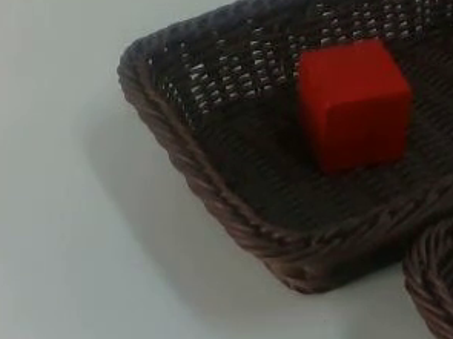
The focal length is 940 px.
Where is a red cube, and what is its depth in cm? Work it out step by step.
Position in the image: (353, 91)
Endpoints: (345, 45), (367, 164)
Apparent span = √((367 - 345)² + (164 - 45)²) = 121 px
True span ≈ 6.8 cm
Depth = focal length × true span / apparent span = 940 × 6.8 / 121 = 52.8 cm
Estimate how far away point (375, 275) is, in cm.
51.0
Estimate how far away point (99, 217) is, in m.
0.54
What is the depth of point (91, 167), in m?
0.57
